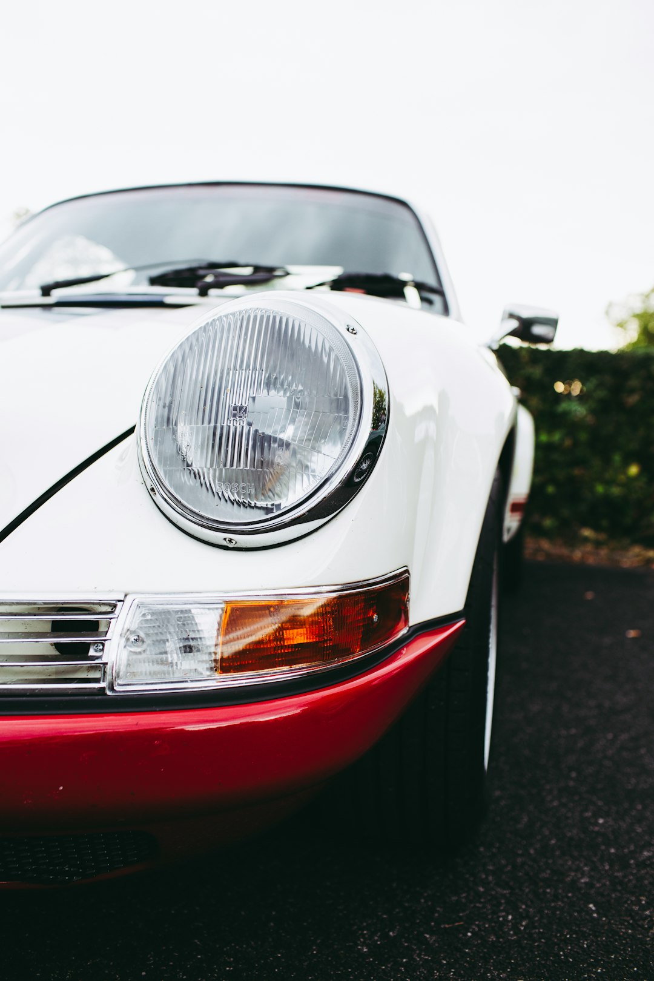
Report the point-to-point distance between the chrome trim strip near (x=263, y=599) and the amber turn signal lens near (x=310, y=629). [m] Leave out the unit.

0.044

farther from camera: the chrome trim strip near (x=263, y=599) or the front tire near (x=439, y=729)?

front tire

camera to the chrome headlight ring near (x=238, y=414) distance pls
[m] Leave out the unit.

0.717

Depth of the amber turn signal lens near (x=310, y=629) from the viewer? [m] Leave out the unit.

0.687

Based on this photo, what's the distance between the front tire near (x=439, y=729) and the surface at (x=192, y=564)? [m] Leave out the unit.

0.370

